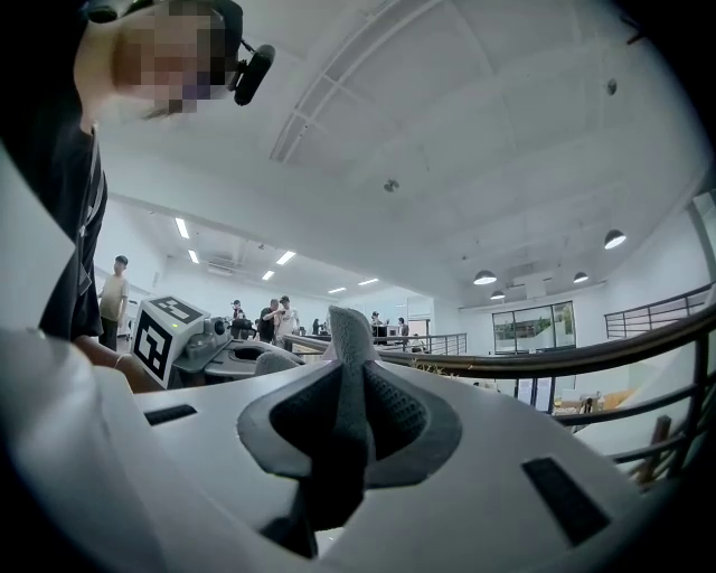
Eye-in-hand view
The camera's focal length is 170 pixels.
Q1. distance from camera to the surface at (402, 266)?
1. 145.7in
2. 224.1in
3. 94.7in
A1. 1

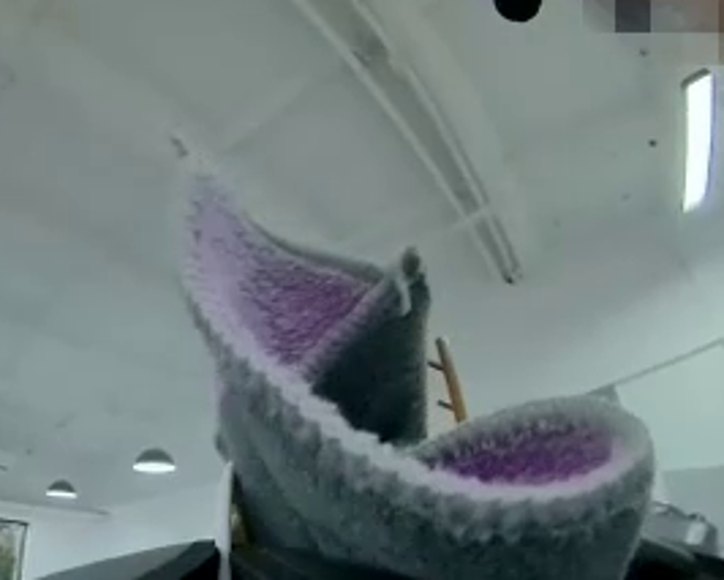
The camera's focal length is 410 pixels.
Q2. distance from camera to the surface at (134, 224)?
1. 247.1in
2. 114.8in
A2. 2

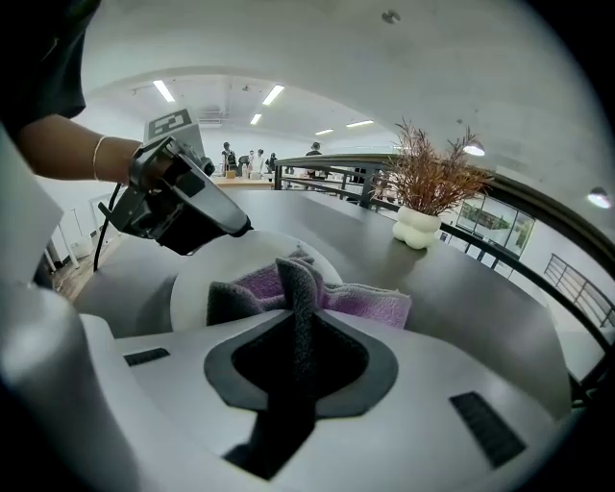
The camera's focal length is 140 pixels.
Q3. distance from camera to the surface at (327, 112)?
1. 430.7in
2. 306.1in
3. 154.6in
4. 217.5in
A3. 3

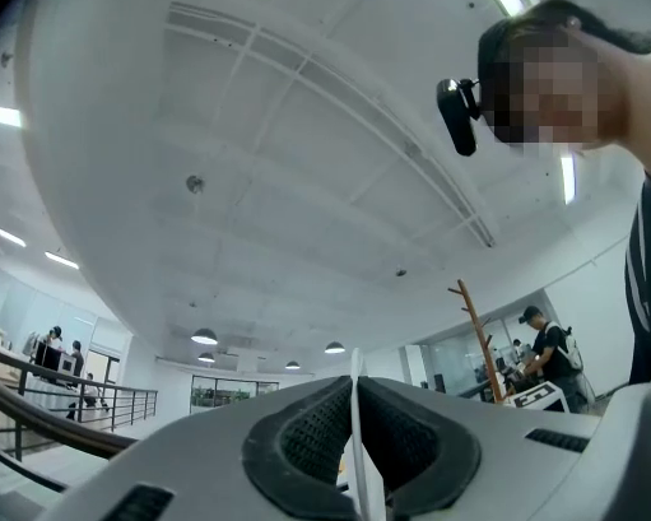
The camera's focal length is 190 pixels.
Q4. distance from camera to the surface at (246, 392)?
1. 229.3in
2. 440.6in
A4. 1

